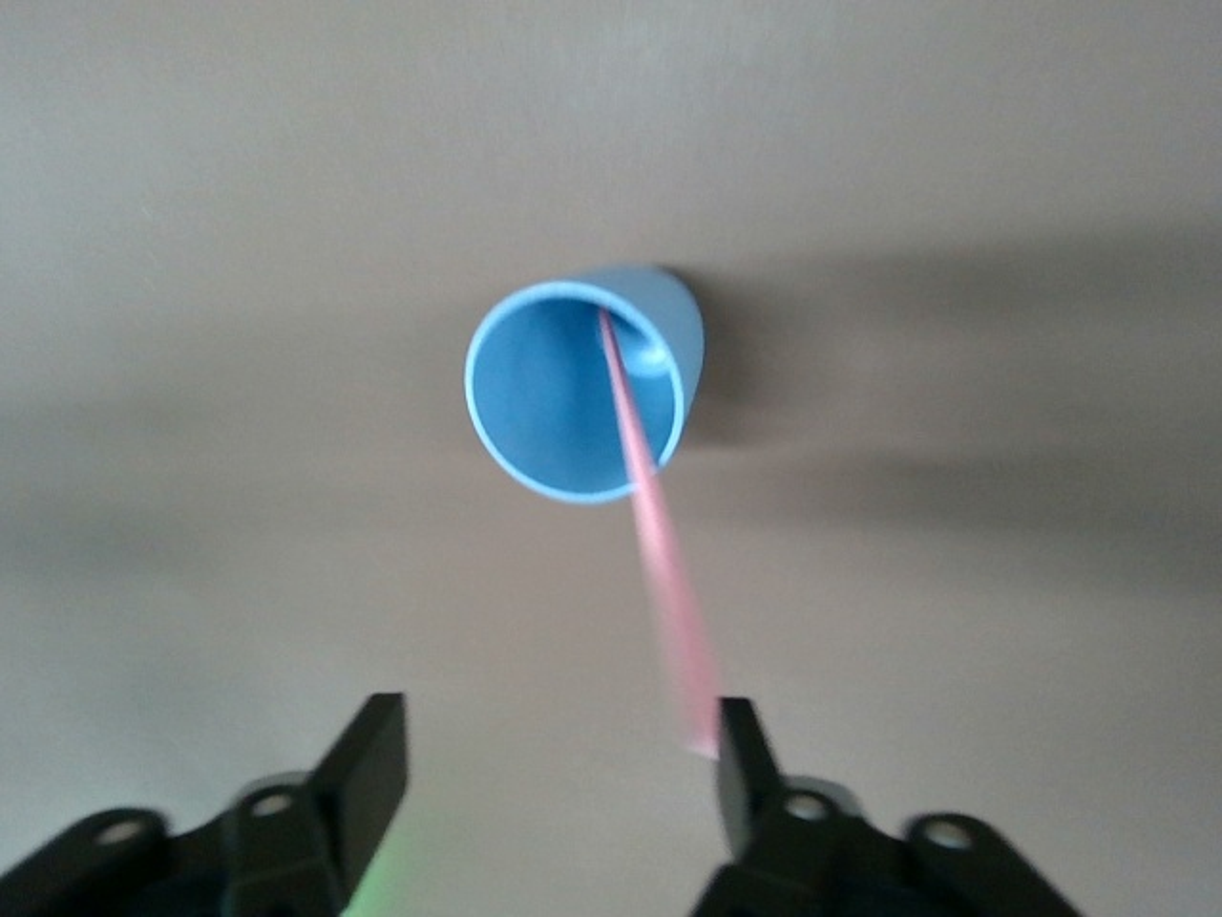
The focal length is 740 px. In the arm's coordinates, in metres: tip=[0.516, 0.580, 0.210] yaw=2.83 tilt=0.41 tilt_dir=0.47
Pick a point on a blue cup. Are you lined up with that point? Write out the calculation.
Blue cup: at (541, 402)
Spot straight below the gripper: (722, 414)
Offset right in the image ≈ -0.068 m
Offset up in the image ≈ 0.020 m
Image right, in the arm's axes = (cos(yaw), sin(yaw)) = (cos(2.83), sin(2.83)) = (-0.952, 0.307)
Image up, in the arm's axes = (-sin(yaw), cos(yaw)) = (-0.307, -0.952)
Move = offset right × image right + offset up × image up = -0.068 × (-0.952, 0.307) + 0.020 × (-0.307, -0.952) = (0.059, -0.040) m
Target = tip + move = (0.516, 0.580) + (0.059, -0.040) = (0.575, 0.540) m
Length of the move = √(0.059² + (-0.040)²) = 0.071 m
Lined up (within 0.02 m)? 0.071 ≥ 0.02, so no
